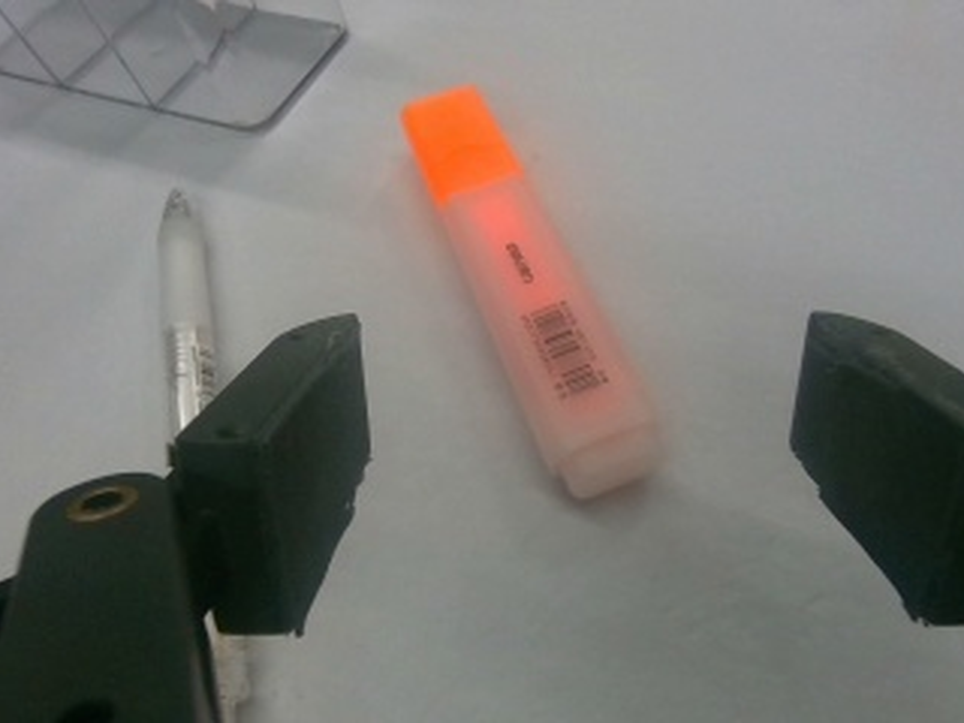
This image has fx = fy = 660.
Side to side, the width of the highlighter is about 1.0 inches.
Measured from the camera, the highlighter is 5.8 inches away.
Relative to the camera, the pen sits at a depth of 6.4 inches.
